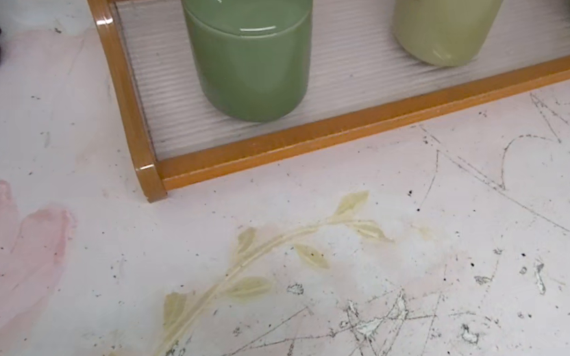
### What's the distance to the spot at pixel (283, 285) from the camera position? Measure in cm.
Depth: 28.6 cm.

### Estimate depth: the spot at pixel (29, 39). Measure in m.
Somewhere near 0.393 m.

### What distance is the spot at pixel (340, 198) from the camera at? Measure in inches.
It's roughly 12.5 in from the lens.

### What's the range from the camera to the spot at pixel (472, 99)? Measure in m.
0.333 m or so.

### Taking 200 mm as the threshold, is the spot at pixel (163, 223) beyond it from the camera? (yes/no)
yes

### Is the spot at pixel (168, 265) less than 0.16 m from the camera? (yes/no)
no

